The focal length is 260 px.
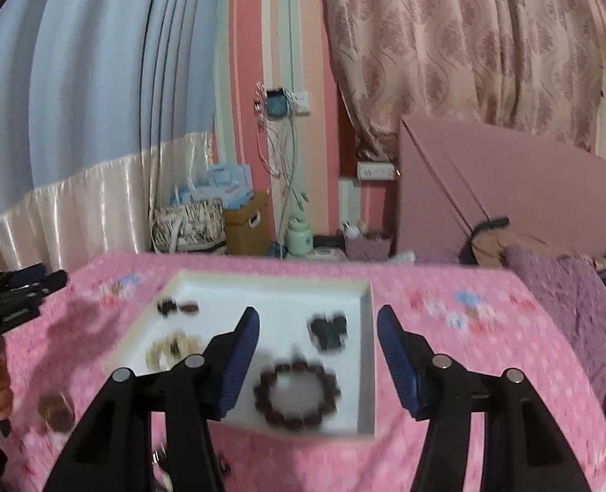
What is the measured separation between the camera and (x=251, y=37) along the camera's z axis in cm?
81.5

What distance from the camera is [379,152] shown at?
3.151ft

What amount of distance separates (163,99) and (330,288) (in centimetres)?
77.3

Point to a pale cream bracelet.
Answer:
(169,352)

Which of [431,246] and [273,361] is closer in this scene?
[273,361]

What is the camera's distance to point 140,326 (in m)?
0.32

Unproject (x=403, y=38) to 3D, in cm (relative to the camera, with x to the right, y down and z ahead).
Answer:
(34.8, -74.4, 67.0)

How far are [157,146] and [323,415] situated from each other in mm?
821

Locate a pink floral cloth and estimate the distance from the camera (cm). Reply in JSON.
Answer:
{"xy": [466, 346], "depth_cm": 27.5}

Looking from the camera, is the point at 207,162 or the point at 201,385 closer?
the point at 201,385

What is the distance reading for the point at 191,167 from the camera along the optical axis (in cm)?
106.0

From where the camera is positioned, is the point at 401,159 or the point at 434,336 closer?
the point at 434,336

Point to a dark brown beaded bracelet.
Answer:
[297,393]

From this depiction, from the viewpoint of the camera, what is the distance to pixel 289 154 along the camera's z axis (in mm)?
1033

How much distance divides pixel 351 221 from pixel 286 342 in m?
0.85

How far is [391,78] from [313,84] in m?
0.30

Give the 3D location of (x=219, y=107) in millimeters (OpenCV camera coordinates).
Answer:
(-366, -593, 986)

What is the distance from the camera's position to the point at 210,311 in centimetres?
38.7

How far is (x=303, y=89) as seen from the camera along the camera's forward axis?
0.90m

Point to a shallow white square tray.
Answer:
[369,346]

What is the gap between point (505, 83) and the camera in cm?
65.1
